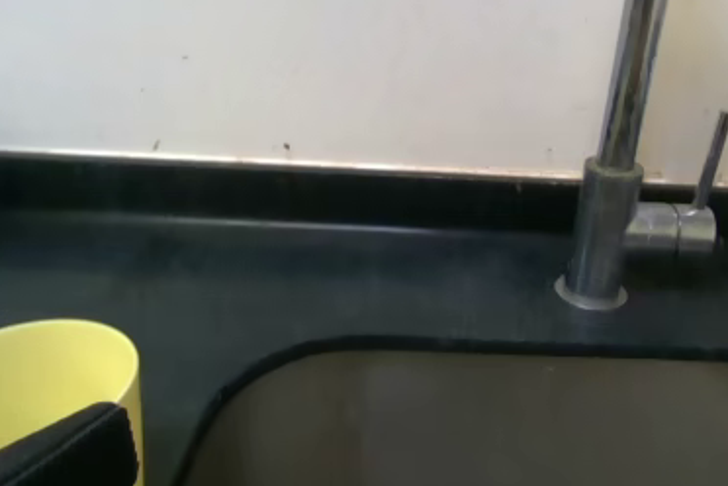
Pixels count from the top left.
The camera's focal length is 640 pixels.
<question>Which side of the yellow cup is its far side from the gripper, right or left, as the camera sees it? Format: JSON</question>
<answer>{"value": "left"}</answer>
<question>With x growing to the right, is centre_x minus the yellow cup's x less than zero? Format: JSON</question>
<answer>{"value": "no"}</answer>
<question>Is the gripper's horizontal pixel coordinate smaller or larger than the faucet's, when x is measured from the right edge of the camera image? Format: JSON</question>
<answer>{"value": "larger"}</answer>
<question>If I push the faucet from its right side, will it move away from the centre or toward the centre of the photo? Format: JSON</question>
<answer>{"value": "toward the centre"}</answer>
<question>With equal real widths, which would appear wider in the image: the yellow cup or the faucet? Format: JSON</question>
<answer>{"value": "the yellow cup"}</answer>
